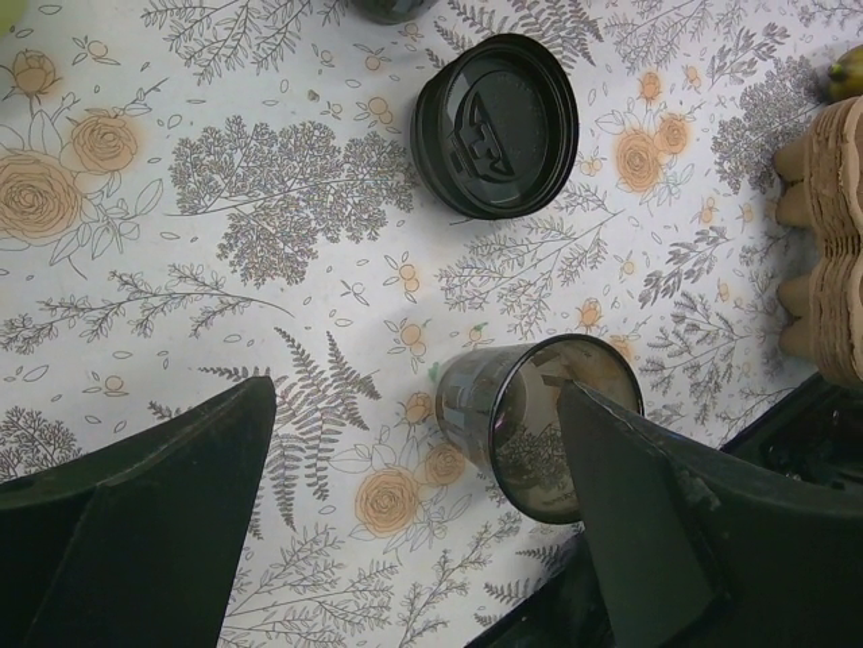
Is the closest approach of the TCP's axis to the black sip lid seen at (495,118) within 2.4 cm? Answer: Nope.
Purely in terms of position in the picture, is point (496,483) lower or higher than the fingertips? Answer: Lower.
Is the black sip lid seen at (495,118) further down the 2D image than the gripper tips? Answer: Nope.
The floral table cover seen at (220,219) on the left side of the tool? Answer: Yep.
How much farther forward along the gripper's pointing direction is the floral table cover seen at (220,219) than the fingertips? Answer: Around 0.134 m.
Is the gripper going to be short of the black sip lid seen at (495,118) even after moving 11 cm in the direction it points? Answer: Yep.
